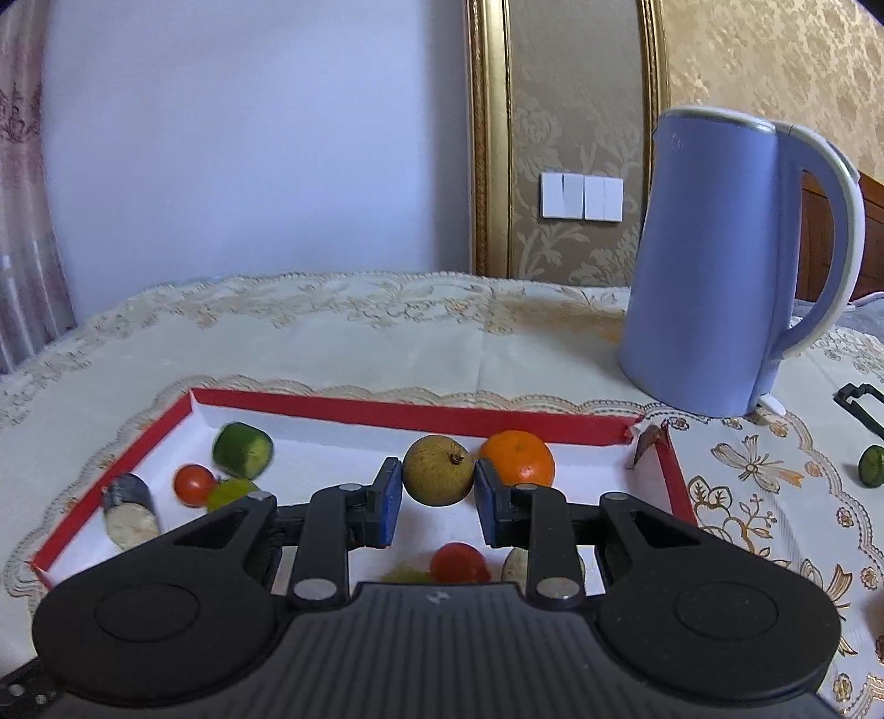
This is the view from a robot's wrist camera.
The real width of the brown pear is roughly 22 millimetres.
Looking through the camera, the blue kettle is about 231 millimetres away.
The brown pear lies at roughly 126 millimetres from the camera.
